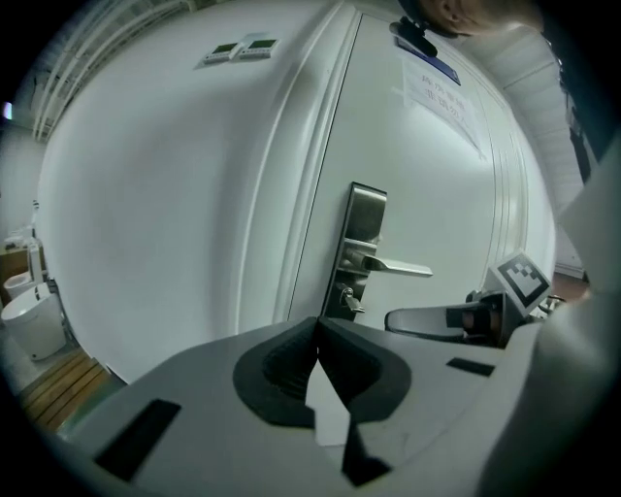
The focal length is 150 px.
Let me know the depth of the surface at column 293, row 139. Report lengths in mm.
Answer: It's about 208 millimetres away.
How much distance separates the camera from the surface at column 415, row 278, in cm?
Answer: 27.3 centimetres, roughly.
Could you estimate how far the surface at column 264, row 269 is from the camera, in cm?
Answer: The depth is 23.3 centimetres.
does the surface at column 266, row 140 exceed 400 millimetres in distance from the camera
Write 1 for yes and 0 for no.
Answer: 0
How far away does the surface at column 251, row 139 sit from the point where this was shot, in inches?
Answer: 8.3 inches or so.
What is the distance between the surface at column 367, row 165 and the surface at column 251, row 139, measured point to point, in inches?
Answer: Approximately 8.3 inches.
